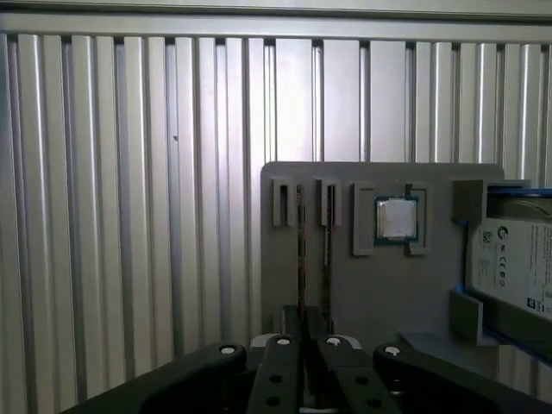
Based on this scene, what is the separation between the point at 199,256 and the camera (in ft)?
0.92

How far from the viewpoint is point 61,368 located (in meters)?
0.28

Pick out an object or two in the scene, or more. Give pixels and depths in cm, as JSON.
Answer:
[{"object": "holder", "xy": [371, 297], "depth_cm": 28.1}, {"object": "ram", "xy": [328, 250], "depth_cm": 27.4}]

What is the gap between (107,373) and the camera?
0.28 metres

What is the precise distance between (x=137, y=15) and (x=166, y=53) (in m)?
0.04

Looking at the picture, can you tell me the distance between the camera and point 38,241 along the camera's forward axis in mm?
269

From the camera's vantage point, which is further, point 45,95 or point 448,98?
point 448,98

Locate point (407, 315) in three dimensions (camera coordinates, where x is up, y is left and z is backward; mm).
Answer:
(-87, -110, -284)

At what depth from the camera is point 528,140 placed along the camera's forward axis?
292 millimetres

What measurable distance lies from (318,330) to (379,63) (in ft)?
0.78

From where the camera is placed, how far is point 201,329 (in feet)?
0.92

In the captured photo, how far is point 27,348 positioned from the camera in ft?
0.90

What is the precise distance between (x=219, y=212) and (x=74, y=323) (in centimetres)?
15.0

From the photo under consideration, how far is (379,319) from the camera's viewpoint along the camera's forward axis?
0.28 m

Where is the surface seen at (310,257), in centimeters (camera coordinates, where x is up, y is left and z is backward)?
(-3.7, -2.8, -27.5)

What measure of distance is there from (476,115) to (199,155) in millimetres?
236
